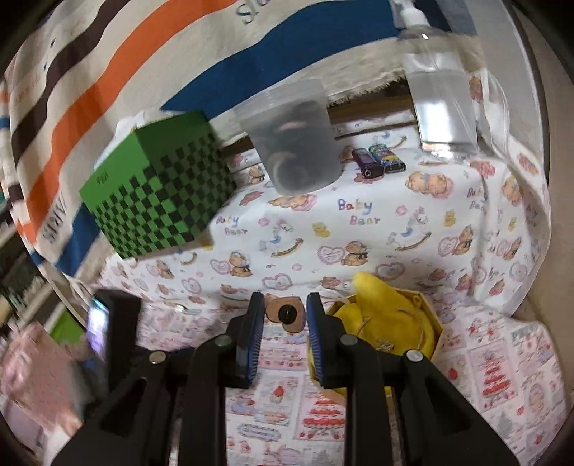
nearer to lens (the spot at pixel (245,170) / the spot at pixel (122,207))	spot at pixel (122,207)
nearer of the spot at pixel (156,321) and the spot at pixel (240,193)	spot at pixel (240,193)
the spot at pixel (353,165) z distance from camera (m)	0.230
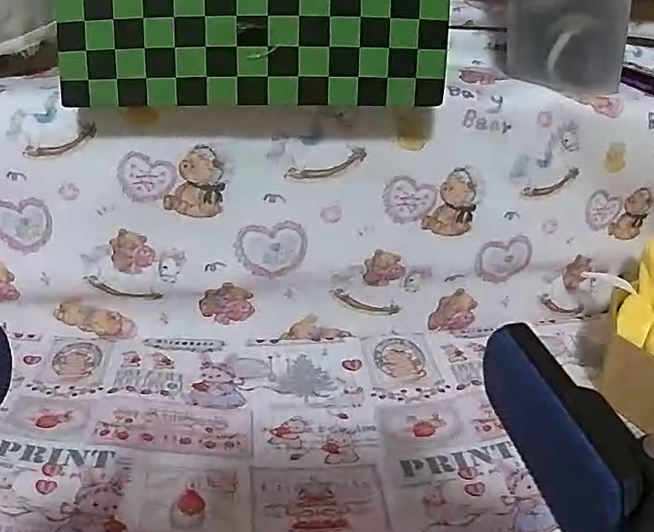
nearer to lens (the spot at pixel (146,178) / the spot at pixel (486,294))	spot at pixel (146,178)
nearer of the spot at pixel (240,133) and the spot at pixel (189,334)	spot at pixel (240,133)
the spot at pixel (345,153) z distance from camera (m)	0.270
